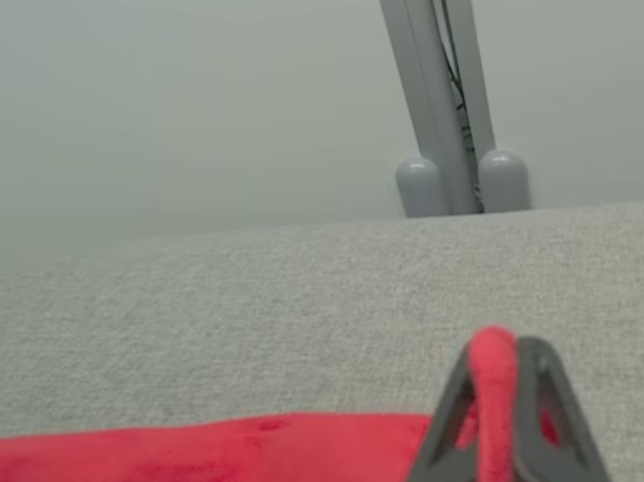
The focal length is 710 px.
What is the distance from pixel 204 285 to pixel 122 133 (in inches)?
15.64

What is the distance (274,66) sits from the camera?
58.7 cm

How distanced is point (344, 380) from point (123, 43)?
46.9 cm

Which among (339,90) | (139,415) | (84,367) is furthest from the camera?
(339,90)

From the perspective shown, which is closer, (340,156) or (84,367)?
(84,367)

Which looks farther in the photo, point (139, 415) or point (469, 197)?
point (469, 197)

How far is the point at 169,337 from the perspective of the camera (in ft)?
0.902

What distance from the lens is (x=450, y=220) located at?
31.4cm

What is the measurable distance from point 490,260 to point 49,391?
16.0 centimetres

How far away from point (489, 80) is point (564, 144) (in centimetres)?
7.9

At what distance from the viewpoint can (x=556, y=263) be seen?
0.247 metres

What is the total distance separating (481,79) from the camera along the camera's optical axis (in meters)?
0.539

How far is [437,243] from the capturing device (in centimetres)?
28.9

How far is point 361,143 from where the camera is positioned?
1.968 feet

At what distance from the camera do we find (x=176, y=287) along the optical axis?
31.1cm

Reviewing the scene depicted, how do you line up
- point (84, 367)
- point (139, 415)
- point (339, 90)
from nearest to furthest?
point (139, 415)
point (84, 367)
point (339, 90)

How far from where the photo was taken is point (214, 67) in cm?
60.5

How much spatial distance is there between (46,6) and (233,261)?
0.390 metres

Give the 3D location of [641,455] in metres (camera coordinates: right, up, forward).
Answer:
(0.080, -0.055, 0.162)

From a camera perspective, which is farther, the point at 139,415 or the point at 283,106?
the point at 283,106

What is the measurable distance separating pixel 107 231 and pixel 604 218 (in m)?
0.563

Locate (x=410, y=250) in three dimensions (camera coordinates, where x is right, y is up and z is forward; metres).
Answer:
(0.036, -0.003, 0.291)

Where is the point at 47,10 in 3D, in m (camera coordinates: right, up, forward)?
(-0.201, 0.174, 0.626)
